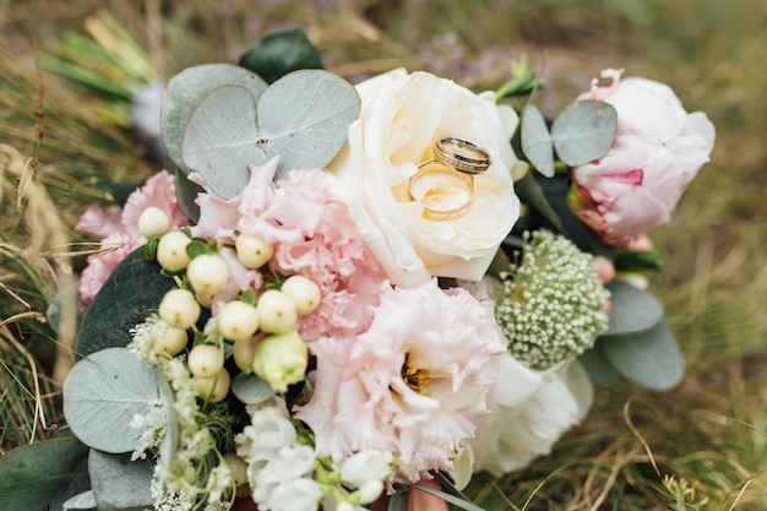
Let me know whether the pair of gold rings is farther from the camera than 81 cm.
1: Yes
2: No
2
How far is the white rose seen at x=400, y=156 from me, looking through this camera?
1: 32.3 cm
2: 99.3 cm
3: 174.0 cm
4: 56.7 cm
1
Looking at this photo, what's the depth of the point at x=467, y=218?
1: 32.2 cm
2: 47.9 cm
1
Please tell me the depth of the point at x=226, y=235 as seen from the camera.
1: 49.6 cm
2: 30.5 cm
2
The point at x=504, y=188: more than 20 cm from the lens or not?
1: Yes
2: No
1
